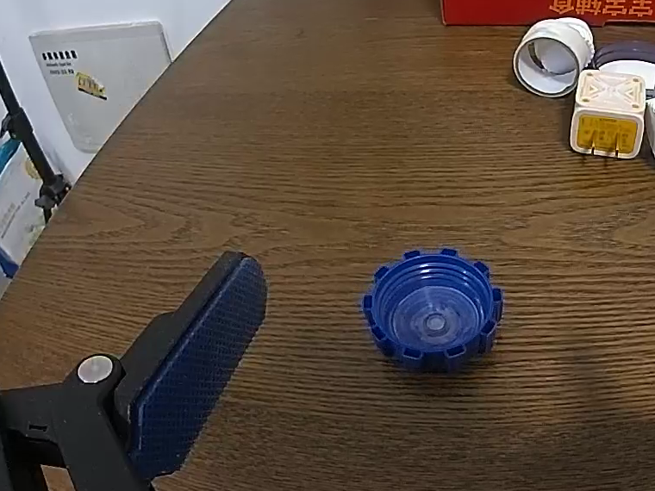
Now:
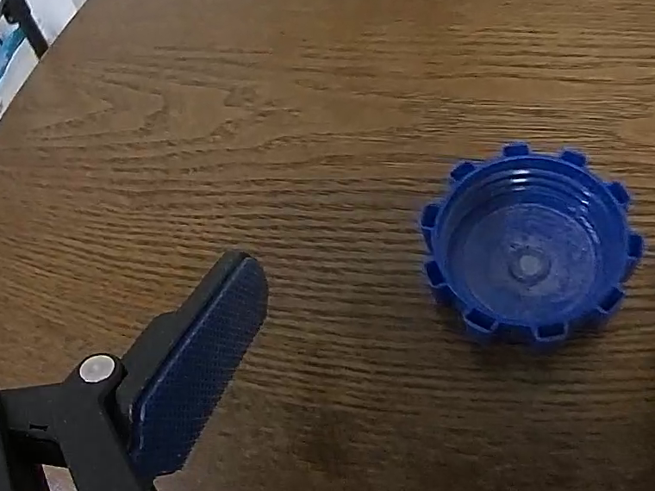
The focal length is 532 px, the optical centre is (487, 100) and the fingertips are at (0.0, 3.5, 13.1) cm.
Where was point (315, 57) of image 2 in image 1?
[294, 192]
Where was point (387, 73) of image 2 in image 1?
[345, 204]
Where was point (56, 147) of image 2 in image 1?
[101, 250]
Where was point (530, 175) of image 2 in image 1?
[433, 267]
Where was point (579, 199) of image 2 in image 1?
[466, 282]
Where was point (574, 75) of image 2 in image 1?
[476, 201]
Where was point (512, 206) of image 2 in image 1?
[424, 287]
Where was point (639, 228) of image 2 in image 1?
[511, 301]
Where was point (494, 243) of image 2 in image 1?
[413, 311]
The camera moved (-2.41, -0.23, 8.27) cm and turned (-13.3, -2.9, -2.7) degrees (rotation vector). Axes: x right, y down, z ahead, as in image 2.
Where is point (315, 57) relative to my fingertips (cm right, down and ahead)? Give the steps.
In image 1: (294, 192)
Lens distortion: too large to triangulate
Estimated depth ≈ 19.7 cm
Right of the camera ≈ -6.7 cm
Down from the camera ≈ -1.7 cm
Offset = (right, down, depth) − fingertips = (-6.7, -1.7, 19.7) − (0.0, 3.5, 13.1) = (-6.7, -5.2, 6.6) cm
Between the fingers? no
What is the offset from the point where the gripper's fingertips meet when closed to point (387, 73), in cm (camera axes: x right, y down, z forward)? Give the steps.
In image 1: (345, 204)
Lens distortion: too large to triangulate
Estimated depth ≈ 19.0 cm
Right of the camera = (x − centre x) × depth ÷ focal length = (387 − 487) × 19.0 ÷ 532 = -3.6 cm
Down from the camera = (y − centre y) × depth ÷ focal length = (73 − 100) × 19.0 ÷ 532 = -1.0 cm
Offset = (right, down, depth) − fingertips = (-3.6, -1.0, 19.0) − (0.0, 3.5, 13.1) = (-3.6, -4.5, 5.9) cm
Between the fingers? no
